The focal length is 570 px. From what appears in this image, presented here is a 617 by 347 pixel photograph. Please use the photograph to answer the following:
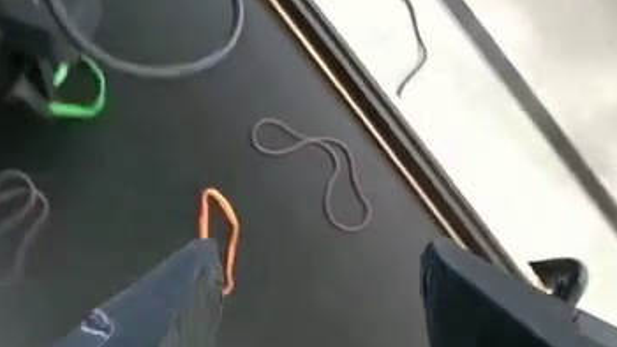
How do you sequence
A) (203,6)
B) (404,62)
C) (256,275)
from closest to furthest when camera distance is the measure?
(256,275) < (203,6) < (404,62)

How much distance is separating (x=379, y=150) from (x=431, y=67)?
1.24 m

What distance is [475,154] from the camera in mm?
1648

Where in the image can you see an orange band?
(221, 235)

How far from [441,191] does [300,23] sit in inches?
7.62

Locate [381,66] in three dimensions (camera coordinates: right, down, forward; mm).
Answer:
(201, -299, 1608)

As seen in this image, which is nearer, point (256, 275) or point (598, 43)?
point (256, 275)

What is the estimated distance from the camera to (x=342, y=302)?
0.46 meters

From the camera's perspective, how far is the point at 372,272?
18.74 inches

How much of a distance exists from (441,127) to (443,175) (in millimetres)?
1152

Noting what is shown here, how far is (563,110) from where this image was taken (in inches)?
72.79

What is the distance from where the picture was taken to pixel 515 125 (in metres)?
1.75

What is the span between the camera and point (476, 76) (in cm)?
174.6

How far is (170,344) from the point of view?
0.07 metres

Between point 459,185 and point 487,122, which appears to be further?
point 487,122

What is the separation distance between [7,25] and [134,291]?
11.17 inches

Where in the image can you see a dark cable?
[238,14]

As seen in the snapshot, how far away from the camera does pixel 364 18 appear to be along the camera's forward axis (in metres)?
1.64

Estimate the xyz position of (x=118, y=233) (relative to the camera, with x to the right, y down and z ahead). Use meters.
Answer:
(-0.137, 0.043, 0.407)
